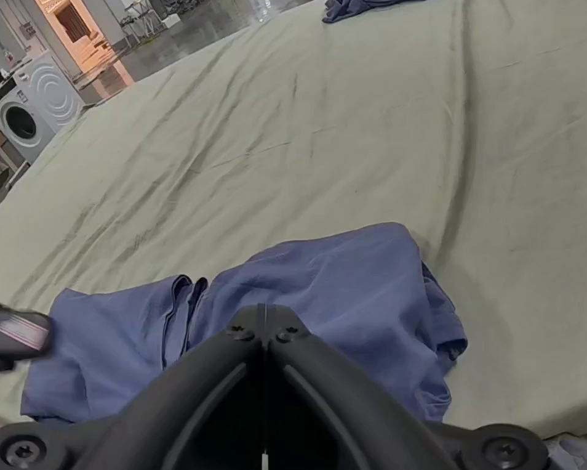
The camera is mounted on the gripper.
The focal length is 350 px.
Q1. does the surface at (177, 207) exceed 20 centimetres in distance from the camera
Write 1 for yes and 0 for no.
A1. 1

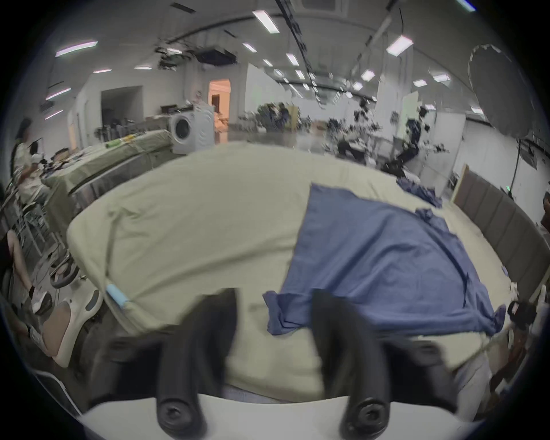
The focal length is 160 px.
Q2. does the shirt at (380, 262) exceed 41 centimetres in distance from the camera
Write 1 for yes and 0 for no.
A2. 0

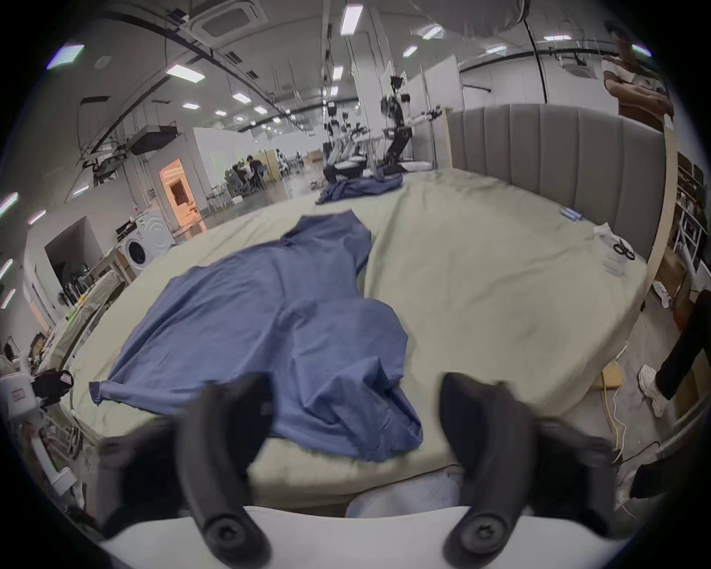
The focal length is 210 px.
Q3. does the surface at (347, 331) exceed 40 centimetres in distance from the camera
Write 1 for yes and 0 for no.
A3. 0

